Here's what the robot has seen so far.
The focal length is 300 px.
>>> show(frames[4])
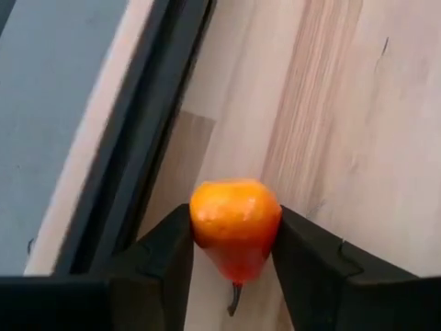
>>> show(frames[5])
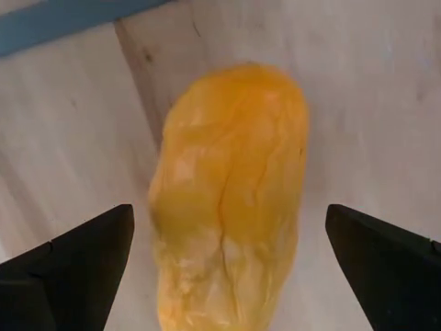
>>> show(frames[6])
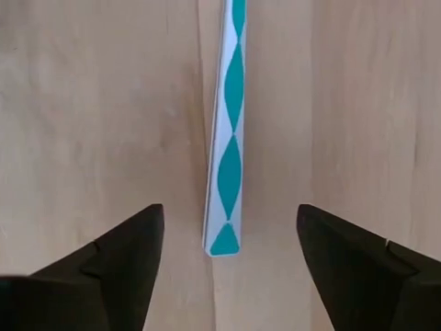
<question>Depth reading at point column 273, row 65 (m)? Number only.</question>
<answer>0.126</answer>
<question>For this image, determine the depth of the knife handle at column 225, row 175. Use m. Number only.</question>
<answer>0.122</answer>
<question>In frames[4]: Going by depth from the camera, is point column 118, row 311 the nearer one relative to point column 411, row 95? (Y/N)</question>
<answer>Y.</answer>
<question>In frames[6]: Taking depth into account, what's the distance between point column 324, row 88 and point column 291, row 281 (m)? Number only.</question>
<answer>0.089</answer>
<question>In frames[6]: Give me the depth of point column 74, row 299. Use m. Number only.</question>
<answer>0.048</answer>
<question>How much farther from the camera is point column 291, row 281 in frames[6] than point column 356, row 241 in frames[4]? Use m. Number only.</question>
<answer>0.029</answer>
